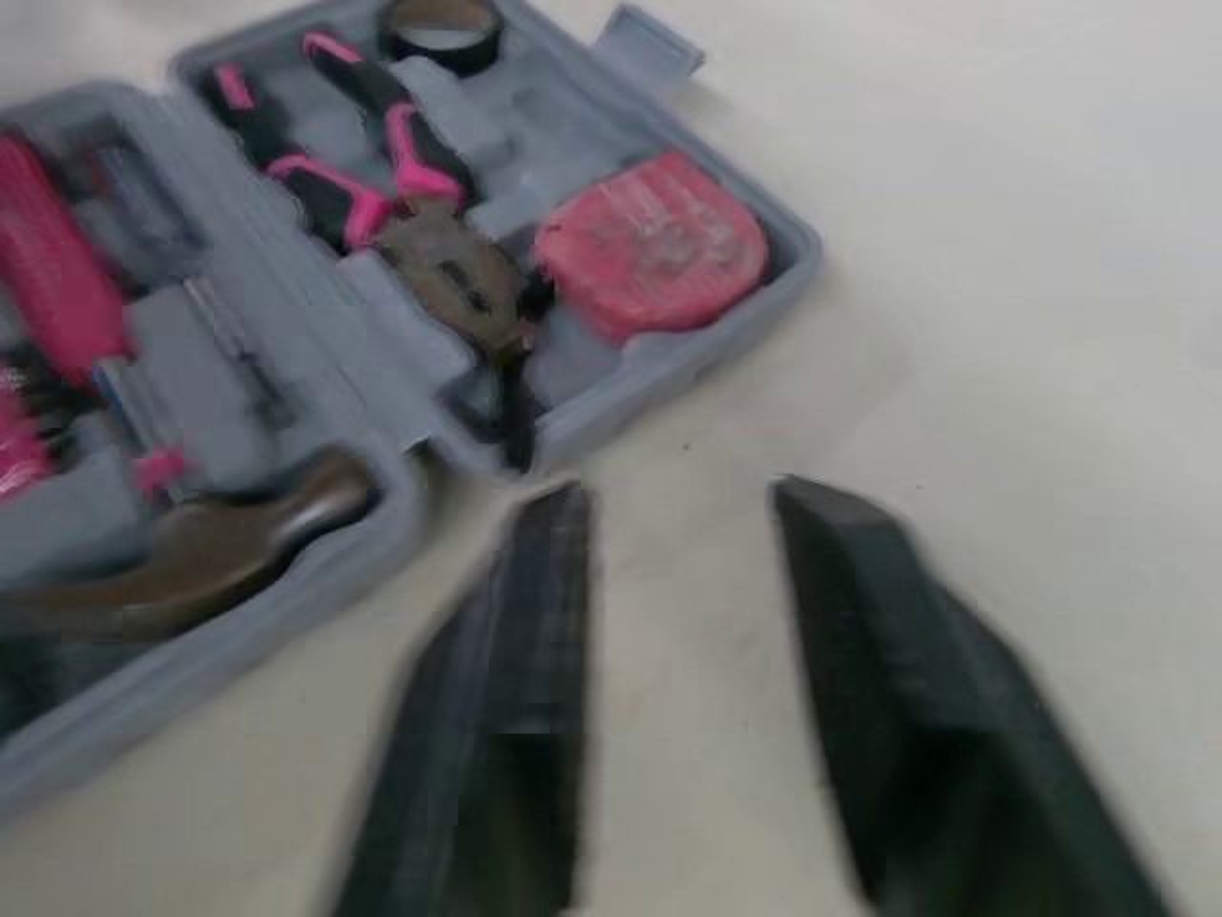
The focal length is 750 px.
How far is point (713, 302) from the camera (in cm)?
19.6
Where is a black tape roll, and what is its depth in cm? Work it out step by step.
Pixel: (455, 33)
Opposite edges: (380, 38), (501, 38)
Size in the image = 501 - 380 = 121 px
Actual size ≈ 4.1 cm
Depth = focal length × actual size / size in the image = 750 × 4.1 / 121 = 25.4 cm
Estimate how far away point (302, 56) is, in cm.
24.9
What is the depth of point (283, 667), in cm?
16.5
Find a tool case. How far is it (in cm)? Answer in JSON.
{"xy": [562, 115], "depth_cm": 24.2}
